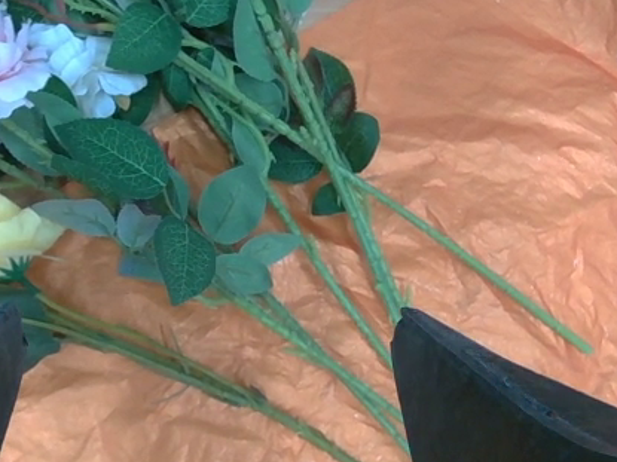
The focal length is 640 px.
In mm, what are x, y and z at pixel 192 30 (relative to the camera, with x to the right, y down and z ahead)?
(-58, -100, 318)

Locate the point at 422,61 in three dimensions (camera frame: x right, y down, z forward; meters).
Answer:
(0.067, -0.102, 0.404)

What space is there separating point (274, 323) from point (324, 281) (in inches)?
2.09

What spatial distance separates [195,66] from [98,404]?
176 millimetres

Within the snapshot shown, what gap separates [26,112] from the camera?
0.249 m

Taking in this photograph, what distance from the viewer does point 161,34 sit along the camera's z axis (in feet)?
0.971

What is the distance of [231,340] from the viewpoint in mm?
340

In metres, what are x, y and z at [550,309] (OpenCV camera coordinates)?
(0.141, 0.047, 0.403)

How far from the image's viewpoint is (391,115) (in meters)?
0.392

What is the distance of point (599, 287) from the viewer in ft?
1.356

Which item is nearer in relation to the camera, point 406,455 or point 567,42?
point 406,455

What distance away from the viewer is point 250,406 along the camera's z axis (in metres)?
0.333

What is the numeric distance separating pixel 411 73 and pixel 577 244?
14.0 centimetres

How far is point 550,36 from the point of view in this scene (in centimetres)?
41.8

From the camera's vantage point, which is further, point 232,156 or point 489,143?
point 489,143

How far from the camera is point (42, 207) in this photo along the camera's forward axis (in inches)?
10.07

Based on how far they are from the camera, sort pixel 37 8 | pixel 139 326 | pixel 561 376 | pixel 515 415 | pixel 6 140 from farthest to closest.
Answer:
pixel 561 376 > pixel 139 326 > pixel 37 8 > pixel 6 140 > pixel 515 415

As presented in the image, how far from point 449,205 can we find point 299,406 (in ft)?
0.471

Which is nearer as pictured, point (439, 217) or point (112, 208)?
point (112, 208)

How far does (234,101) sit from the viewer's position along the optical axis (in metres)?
0.324

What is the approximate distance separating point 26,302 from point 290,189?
157 millimetres

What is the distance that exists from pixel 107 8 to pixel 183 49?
0.041m

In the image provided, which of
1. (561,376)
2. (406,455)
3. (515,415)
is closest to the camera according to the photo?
(515,415)
